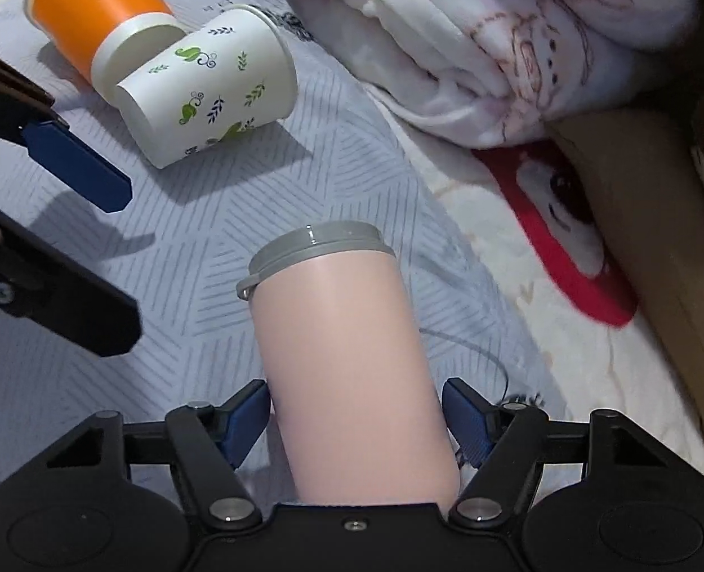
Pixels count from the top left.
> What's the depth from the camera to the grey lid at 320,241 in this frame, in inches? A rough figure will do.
5
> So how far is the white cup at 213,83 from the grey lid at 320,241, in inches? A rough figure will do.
4
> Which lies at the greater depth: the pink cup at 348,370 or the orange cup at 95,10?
orange cup
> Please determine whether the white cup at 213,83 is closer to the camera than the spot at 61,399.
no
